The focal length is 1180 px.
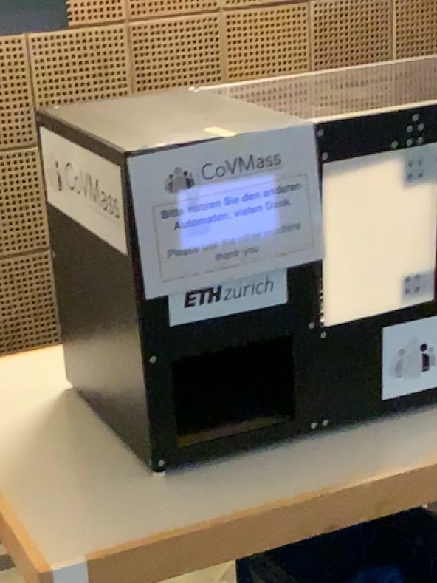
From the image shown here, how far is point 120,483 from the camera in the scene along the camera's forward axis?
182 centimetres

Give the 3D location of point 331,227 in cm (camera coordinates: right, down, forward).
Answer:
(18, -10, 186)

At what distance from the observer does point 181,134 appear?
1.76 meters

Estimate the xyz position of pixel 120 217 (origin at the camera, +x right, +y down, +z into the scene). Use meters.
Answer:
(-0.14, -0.11, 1.74)

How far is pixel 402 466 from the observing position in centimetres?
185

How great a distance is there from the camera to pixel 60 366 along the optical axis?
2.26m

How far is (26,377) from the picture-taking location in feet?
7.47

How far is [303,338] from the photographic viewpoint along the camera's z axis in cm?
188

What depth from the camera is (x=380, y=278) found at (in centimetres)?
193

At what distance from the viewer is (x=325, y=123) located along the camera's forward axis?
1821mm

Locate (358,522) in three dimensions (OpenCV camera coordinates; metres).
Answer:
(0.23, 0.37, 1.89)

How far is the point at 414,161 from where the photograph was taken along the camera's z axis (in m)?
1.89
